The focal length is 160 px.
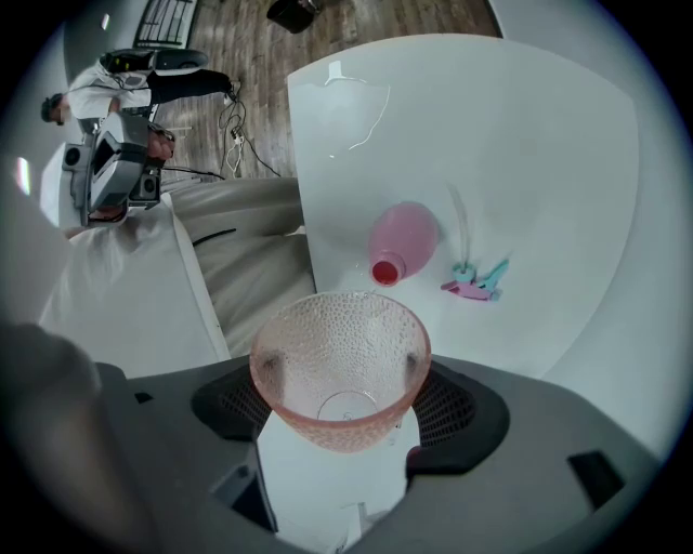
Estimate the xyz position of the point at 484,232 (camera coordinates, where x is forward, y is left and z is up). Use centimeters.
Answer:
(18.4, -19.5, 6.1)

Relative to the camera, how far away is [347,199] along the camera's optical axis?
0.858 ft

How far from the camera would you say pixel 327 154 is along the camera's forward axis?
0.24 m

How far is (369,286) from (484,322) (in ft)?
0.75

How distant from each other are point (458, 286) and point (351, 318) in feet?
0.69

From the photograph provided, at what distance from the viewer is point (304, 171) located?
0.881 feet

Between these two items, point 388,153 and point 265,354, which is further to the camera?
point 388,153

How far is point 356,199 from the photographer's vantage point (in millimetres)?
254

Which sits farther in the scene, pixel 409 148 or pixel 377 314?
pixel 409 148

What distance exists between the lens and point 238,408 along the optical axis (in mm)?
51

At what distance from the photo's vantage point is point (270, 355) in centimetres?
7.5

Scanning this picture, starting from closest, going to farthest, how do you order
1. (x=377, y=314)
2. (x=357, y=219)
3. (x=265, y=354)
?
(x=265, y=354) → (x=377, y=314) → (x=357, y=219)

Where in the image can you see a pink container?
[403,241]

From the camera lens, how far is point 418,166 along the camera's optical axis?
18.9cm

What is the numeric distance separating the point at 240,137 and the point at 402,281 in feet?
6.58

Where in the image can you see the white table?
(520, 141)

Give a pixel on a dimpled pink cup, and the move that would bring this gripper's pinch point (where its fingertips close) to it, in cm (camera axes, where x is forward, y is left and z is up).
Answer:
[339,368], offset (0.0, -0.4, -1.2)

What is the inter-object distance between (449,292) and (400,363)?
0.22m

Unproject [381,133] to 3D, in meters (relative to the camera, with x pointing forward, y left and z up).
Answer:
(0.187, -0.053, 0.201)

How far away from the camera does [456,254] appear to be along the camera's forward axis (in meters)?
0.22
